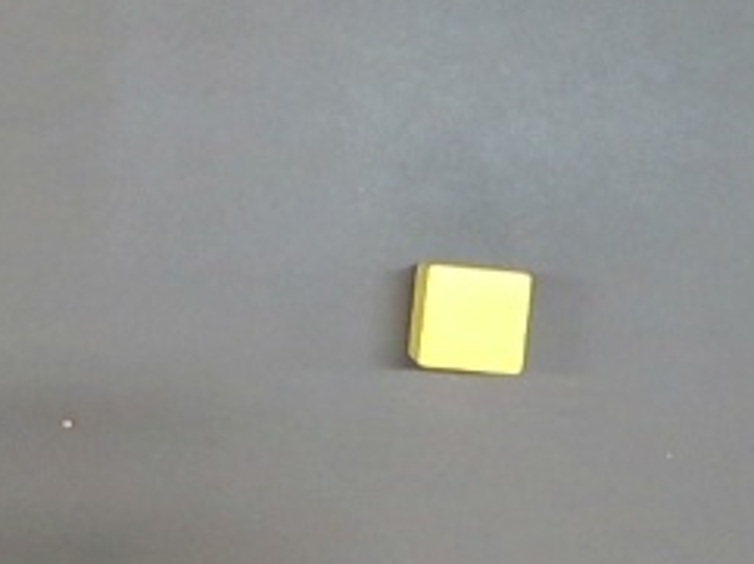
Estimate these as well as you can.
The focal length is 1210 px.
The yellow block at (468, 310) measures 5 cm across.
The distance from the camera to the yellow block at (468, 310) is 58 cm.
